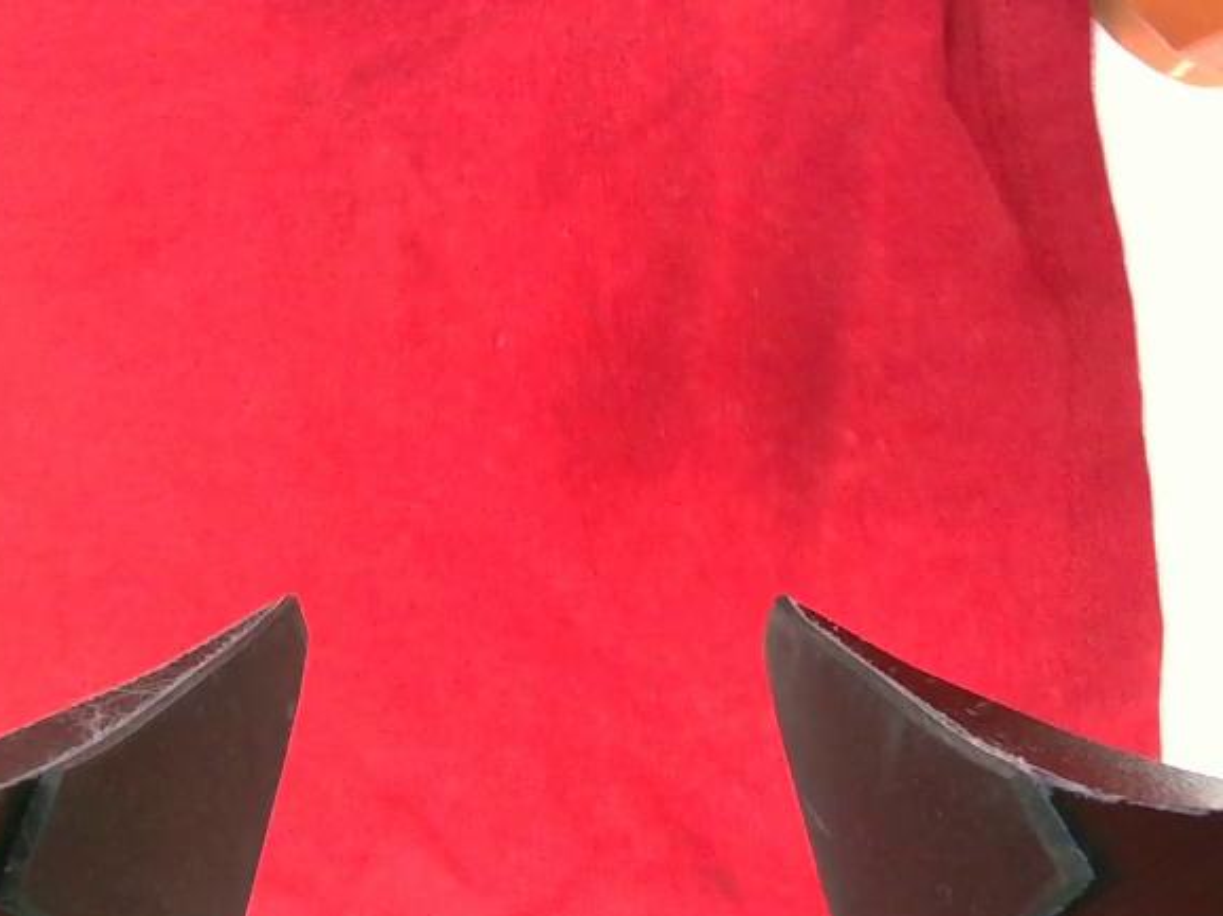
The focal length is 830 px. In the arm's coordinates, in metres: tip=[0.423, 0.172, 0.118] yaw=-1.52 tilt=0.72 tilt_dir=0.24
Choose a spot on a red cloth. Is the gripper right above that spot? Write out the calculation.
Red cloth: at (538, 337)
Where the gripper would land: (589, 525)
Gap right in the image ≈ -0.015 m
Gap up in the image ≈ 0.056 m
Image right, in the arm's axes = (cos(yaw), sin(yaw)) = (cos(-1.52), sin(-1.52)) = (0.051, -0.999)
Image up, in the arm's axes = (-sin(yaw), cos(yaw)) = (0.999, 0.051)
Move = gap right × image right + gap up × image up = -0.015 × (0.051, -0.999) + 0.056 × (0.999, 0.051) = (0.055, 0.018) m
Target = tip + move = (0.423, 0.172) + (0.055, 0.018) = (0.478, 0.190) m
Distance to move = √(0.055² + 0.018²) = 0.058 m
Lined up (within 0.02 m)? 0.058 ≥ 0.02, so no
